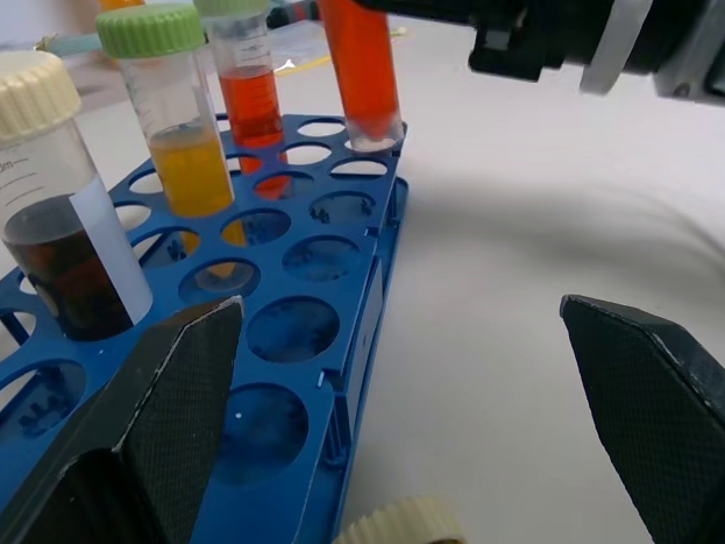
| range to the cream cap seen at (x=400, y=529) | 4.4 inches |
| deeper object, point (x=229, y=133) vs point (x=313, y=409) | Point (x=229, y=133) |
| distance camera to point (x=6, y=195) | 4.7 inches |
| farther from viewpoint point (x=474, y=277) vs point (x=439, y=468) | Point (x=474, y=277) |
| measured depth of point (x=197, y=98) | 7.1 inches |
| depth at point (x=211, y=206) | 8.1 inches |
